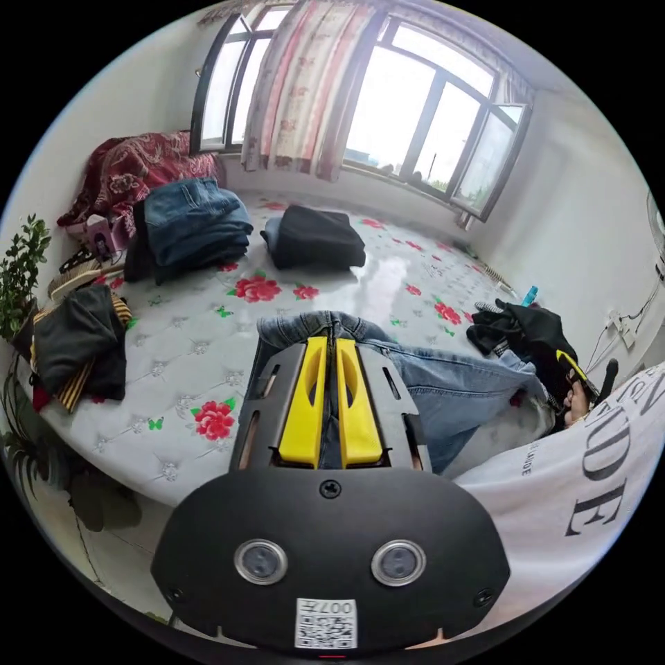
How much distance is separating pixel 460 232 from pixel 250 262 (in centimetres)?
236.9

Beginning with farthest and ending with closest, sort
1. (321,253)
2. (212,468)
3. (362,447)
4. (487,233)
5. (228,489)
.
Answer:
(487,233), (321,253), (212,468), (362,447), (228,489)

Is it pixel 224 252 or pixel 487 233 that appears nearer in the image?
pixel 224 252

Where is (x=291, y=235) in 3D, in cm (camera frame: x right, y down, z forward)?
(-17.1, -39.2, 68.5)

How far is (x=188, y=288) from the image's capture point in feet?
1.937

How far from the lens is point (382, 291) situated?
83.9 centimetres

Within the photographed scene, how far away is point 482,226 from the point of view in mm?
1675

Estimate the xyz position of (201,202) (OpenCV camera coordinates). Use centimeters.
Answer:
(-47.3, -47.4, 49.0)

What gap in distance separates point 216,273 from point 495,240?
8.505 feet

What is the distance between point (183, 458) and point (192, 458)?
0.022 metres

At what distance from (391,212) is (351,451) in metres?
2.241

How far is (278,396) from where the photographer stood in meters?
0.080

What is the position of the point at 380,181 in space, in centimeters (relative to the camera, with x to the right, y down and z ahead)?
(44.0, -153.0, 153.1)

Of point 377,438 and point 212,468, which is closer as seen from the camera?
point 377,438

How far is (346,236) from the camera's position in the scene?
2.646 ft

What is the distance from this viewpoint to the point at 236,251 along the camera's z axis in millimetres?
741

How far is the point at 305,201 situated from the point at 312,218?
114.6 centimetres

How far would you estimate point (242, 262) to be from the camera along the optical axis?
2.462 ft

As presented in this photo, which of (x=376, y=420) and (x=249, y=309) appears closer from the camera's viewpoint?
(x=376, y=420)

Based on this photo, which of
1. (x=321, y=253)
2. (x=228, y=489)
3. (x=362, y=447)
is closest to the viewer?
(x=228, y=489)

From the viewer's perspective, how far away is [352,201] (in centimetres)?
167.7

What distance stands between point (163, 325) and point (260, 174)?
71.30 inches

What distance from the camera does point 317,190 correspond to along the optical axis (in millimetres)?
1583
